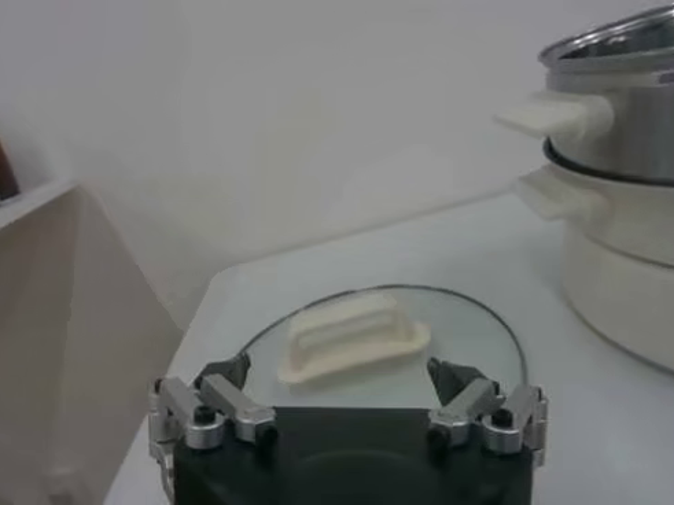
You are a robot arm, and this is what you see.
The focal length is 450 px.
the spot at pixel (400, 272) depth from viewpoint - 0.550 meters.
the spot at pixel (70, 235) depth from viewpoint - 0.709 meters.
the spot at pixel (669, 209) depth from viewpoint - 0.257 meters.
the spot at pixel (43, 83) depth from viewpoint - 0.617 meters.
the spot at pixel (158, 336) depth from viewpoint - 0.784 meters.
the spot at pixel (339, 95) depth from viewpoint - 0.627 meters.
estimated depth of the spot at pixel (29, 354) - 0.800 meters.
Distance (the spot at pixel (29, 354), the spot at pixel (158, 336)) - 0.252 meters.
